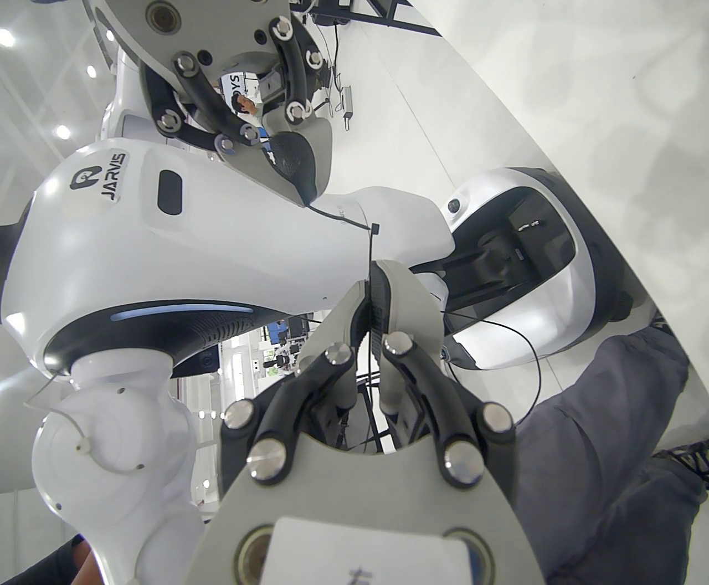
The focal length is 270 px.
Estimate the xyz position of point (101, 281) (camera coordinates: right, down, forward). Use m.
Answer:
(-0.238, 0.002, 0.231)

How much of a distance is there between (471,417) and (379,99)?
7.682 ft

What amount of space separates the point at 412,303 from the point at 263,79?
0.440 ft

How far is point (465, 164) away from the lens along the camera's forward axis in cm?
129.3

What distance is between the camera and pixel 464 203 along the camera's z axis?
0.873 m

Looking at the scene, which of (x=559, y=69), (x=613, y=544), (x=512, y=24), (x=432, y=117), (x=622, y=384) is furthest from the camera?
(x=432, y=117)

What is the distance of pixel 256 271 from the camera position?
326 mm

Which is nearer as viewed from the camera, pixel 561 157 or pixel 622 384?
pixel 561 157

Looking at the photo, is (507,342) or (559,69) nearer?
(559,69)

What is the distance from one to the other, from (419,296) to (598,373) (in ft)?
2.080

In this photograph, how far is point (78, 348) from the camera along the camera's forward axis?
0.238 metres

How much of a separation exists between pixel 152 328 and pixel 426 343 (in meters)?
0.297

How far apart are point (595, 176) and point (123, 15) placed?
1.148 ft

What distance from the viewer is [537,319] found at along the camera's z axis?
653 mm

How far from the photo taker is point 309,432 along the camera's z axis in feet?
0.235

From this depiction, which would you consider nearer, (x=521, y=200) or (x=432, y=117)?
(x=521, y=200)

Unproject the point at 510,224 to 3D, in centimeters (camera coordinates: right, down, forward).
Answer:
(47.6, -17.3, 81.0)

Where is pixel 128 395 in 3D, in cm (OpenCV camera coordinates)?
(-21.0, 10.6, 22.8)

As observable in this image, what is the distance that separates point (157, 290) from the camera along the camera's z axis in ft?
0.838

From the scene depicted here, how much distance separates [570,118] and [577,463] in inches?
19.87

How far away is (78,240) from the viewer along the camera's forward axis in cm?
23.0

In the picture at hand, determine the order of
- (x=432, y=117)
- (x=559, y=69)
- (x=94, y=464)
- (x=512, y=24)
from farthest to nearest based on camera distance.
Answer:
(x=432, y=117), (x=512, y=24), (x=559, y=69), (x=94, y=464)

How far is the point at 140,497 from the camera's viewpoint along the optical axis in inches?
7.83
